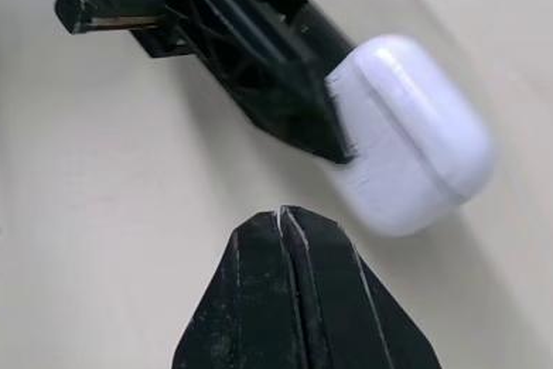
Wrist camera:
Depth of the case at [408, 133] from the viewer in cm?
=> 13.7 centimetres
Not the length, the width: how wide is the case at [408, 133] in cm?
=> 3.9 centimetres
